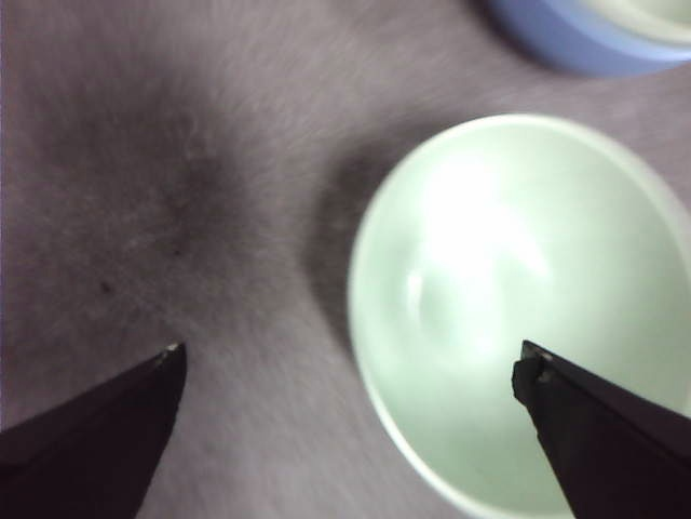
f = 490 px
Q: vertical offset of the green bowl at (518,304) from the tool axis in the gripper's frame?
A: 0.021 m down
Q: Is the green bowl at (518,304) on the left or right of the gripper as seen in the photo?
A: right
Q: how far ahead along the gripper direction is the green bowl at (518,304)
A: approx. 0.078 m
